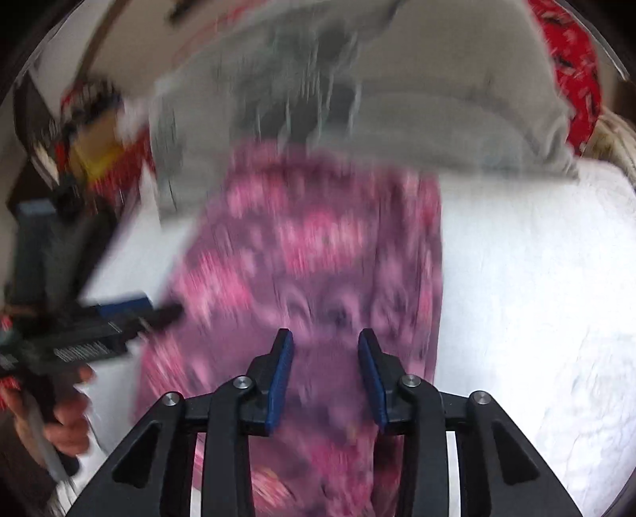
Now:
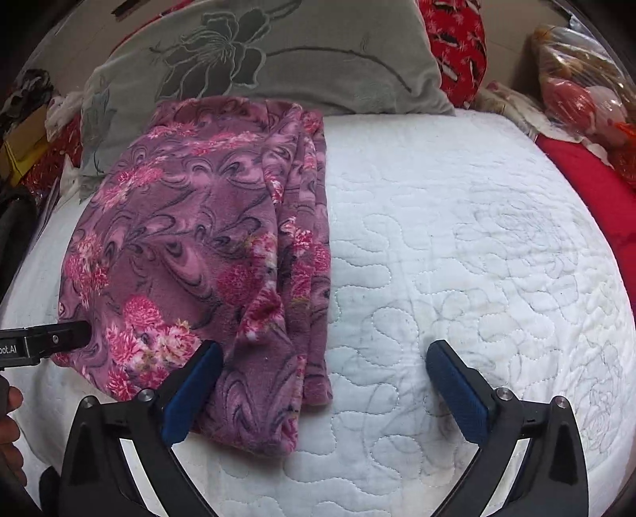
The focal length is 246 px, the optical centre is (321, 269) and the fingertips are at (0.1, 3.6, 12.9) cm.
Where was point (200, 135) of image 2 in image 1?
[292, 209]
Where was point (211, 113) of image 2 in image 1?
[302, 178]
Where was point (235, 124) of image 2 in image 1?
[335, 203]
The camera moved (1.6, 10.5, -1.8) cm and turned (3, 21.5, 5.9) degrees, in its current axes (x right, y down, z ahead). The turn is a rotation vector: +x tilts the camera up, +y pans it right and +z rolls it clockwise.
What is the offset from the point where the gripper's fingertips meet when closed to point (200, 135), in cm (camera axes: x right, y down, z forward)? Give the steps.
In image 1: (292, 209)
Lens distortion: too large to triangulate
Depth ≈ 18.8 cm
Right of the camera ≈ -11.6 cm
Down from the camera ≈ -12.9 cm
Offset = (right, down, depth) - fingertips = (-11.6, -12.9, 18.8) - (0.1, 3.6, 12.9) = (-11.7, -16.5, 5.9) cm
Is that point where the fingertips would close? no
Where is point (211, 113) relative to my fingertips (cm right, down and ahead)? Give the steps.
In image 1: (302, 178)
Lens distortion: too large to triangulate
Depth ≈ 20.7 cm
Right of the camera ≈ -11.9 cm
Down from the camera ≈ -16.9 cm
Offset = (right, down, depth) - fingertips = (-11.9, -16.9, 20.7) - (0.1, 3.6, 12.9) = (-12.0, -20.5, 7.8) cm
Is that point where the fingertips would close? no
